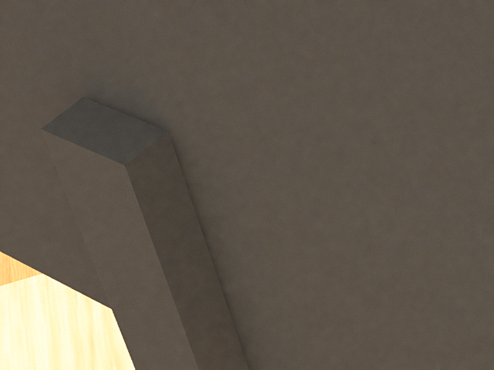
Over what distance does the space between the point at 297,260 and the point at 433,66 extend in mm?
163

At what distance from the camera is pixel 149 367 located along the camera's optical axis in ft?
2.693

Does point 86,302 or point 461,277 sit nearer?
point 461,277

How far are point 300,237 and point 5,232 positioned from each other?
10.42 inches

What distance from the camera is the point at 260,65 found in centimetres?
64.7

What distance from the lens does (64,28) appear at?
739mm

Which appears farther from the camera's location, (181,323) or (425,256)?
(181,323)

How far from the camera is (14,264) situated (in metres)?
2.221

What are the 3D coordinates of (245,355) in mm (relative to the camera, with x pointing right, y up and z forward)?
(-1, -78, 805)

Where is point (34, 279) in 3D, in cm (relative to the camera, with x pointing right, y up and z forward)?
(-13.7, -6.1, 113.2)

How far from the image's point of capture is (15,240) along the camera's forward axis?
0.919m

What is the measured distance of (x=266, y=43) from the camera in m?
0.635

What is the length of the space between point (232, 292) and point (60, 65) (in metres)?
0.124

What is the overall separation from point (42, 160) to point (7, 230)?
0.095 meters

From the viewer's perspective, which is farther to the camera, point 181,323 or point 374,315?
point 181,323

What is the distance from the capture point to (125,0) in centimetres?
68.8

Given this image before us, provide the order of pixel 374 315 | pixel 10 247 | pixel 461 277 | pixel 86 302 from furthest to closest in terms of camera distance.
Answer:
pixel 86 302 → pixel 10 247 → pixel 374 315 → pixel 461 277

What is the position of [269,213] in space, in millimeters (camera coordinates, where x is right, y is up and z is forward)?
(9, -11, 708)

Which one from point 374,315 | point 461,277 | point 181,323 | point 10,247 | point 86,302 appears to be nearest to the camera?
point 461,277

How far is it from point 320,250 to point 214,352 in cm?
11.0

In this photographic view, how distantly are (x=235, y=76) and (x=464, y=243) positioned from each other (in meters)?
0.110

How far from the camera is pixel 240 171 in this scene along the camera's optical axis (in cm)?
70.5

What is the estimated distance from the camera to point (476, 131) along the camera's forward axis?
577 millimetres
